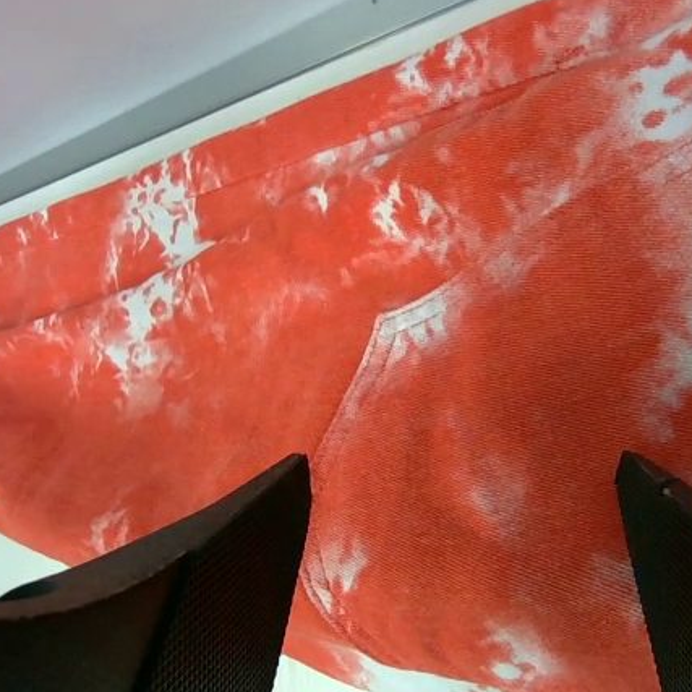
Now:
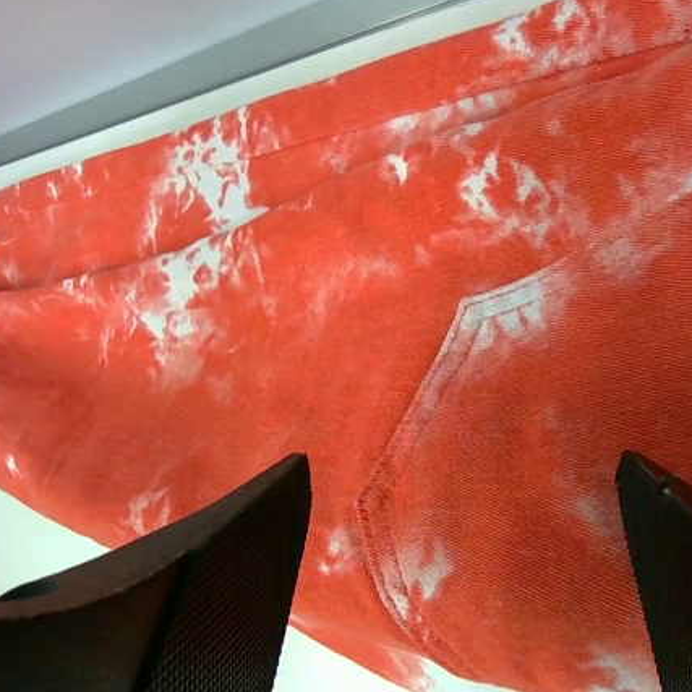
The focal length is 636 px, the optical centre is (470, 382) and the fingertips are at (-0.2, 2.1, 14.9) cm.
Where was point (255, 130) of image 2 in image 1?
[198, 170]
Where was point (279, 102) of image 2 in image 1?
[218, 144]
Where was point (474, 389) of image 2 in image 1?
[388, 397]
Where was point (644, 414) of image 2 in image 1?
[522, 407]
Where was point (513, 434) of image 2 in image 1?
[421, 435]
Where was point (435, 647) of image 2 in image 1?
[358, 637]
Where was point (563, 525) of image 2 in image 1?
[460, 515]
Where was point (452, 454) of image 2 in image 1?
[369, 458]
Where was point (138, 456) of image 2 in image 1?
[102, 480]
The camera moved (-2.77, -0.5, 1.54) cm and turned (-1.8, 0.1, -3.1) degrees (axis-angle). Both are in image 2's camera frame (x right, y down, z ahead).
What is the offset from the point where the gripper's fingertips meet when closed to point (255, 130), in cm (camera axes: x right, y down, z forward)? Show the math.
Same point in image 1: (198, 170)
Lens distortion: small
With the camera's turn undone = (198, 170) rotated by (1.8, -0.1, 3.1) degrees = (206, 133)
Parallax in x = 206 − 255 = -49 px
Pixels from centre = 206 − 470 = -264 px
Depth = (focal length × move right − pixels from centre × move ahead) / parallax = (636 × (-2.77) − (-264) × 1.54) / (-49) = (-1761.72 − (-406.56)) / (-49) = -1355.16 / (-49) = 27.7 cm
Right of the camera = (x − centre x) × depth / focal length = (255 − 470) × 27.7 / 636 = -9.4 cm
Down from the camera = (y − centre y) × depth / focal length = (130 − 382) × 27.7 / 636 = -11.0 cm
Offset = (right, down, depth) − fingertips = (-9.4, -11.0, 27.7) − (-0.2, 2.1, 14.9) = (-9.2, -13.1, 12.8) cm
Would closing now pinch that exact spot? no
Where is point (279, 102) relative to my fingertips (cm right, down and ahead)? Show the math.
Same point in image 1: (218, 144)
Lens distortion: small
With the camera's turn undone = (218, 144) rotated by (1.8, -0.1, 3.1) degrees = (227, 107)
Parallax in x = 227 − 279 = -52 px
Pixels from centre = 227 − 470 = -243 px
Depth = (focal length × move right − pixels from centre × move ahead) / parallax = (636 × (-2.77) − (-243) × 1.54) / (-52) = (-1761.72 − (-374.22)) / (-52) = -1387.5 / (-52) = 26.7 cm
Right of the camera ≈ -8.1 cm
Down from the camera ≈ -11.9 cm
Offset = (right, down, depth) − fingertips = (-8.1, -11.9, 26.7) − (-0.2, 2.1, 14.9) = (-7.9, -14.0, 11.8) cm
Would closing now pinch that exact spot? no
